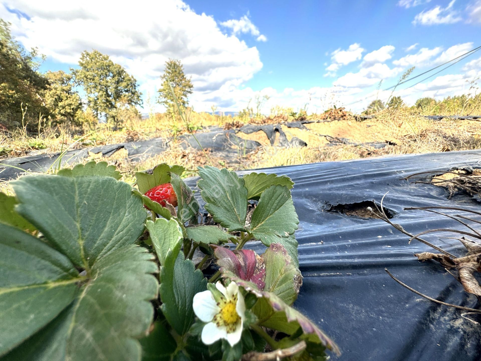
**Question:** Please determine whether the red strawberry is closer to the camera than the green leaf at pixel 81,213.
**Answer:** no

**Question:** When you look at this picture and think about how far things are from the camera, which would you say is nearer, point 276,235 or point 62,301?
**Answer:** It looks like point 62,301 is nearer.

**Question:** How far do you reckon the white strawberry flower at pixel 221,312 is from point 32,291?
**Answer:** 7.4cm

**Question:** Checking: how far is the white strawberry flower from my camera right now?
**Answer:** It's roughly 12.2cm from the lens.

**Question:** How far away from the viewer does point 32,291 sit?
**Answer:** About 10.8cm from the camera.

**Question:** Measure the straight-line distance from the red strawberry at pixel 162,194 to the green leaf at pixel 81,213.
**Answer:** ~8.0cm

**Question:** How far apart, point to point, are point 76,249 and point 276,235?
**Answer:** Just about 12.2cm.

